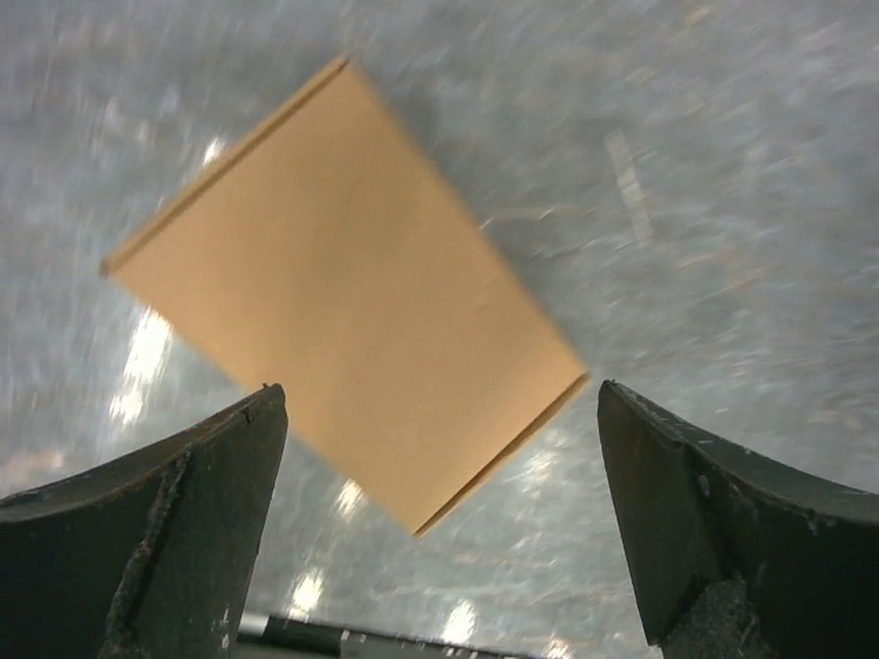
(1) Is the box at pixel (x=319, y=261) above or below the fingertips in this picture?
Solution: Above.
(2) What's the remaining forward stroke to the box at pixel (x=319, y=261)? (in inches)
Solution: 4
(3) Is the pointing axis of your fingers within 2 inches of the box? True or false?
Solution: False.
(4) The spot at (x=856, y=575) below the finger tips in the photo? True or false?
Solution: True.
